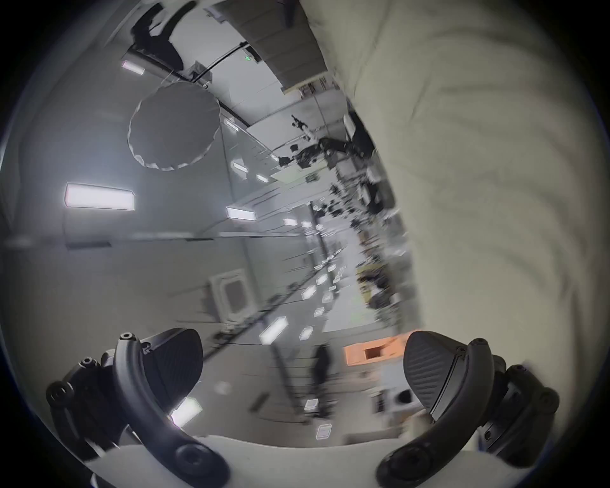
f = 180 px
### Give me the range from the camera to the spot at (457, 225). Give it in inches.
13.1 inches.

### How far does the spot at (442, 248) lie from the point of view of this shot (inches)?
18.5 inches.

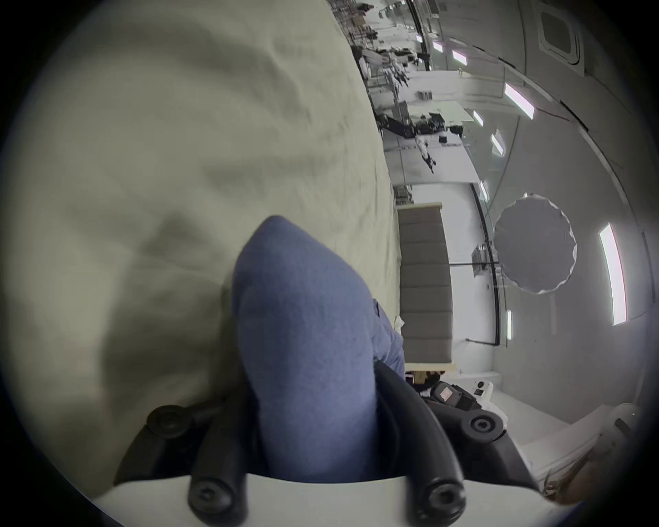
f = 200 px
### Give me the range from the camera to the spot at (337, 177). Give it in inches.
7.4 inches.

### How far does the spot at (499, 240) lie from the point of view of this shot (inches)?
49.5 inches.

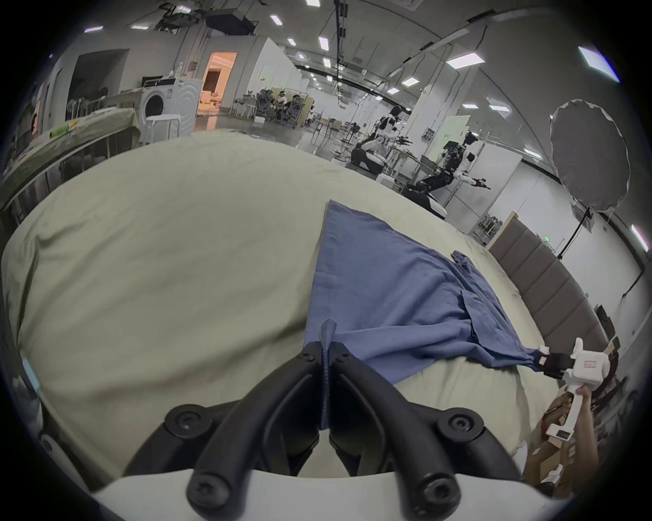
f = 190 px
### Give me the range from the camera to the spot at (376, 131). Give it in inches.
129.3 inches.

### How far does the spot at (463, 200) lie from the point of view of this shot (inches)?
105.4 inches.

